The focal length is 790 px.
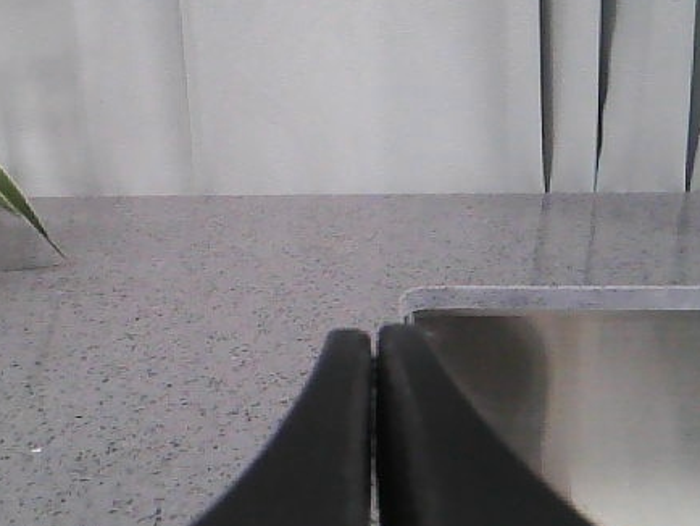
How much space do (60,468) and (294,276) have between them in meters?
0.193

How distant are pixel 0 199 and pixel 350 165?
271 millimetres

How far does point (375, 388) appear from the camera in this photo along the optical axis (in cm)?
9.8

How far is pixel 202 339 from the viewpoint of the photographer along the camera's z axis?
407 millimetres

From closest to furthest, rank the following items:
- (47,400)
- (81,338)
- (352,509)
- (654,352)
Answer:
(352,509), (47,400), (81,338), (654,352)

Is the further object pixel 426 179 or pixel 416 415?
pixel 426 179

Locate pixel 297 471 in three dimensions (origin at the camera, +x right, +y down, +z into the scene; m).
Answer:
(-0.005, 0.019, 0.077)

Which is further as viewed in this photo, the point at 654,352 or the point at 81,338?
the point at 654,352

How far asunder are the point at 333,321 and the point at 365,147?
0.850 ft

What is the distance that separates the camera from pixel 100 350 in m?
0.398

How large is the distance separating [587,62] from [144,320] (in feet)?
1.314

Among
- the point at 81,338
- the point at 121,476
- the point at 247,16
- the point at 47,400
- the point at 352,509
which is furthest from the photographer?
the point at 247,16

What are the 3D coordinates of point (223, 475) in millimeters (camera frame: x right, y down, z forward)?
(-48, 80, 310)

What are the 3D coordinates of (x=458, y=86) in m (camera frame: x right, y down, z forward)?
(0.088, -0.143, 0.633)

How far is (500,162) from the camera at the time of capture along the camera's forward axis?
2.138 ft

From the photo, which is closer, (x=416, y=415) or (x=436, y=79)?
(x=416, y=415)

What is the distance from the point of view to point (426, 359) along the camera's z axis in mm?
100

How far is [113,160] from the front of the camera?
2.061ft

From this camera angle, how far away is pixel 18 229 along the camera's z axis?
55.1cm

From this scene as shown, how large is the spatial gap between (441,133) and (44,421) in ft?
1.332

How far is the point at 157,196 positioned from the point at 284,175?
0.105 metres

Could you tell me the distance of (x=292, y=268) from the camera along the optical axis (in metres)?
0.488

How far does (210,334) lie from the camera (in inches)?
16.16
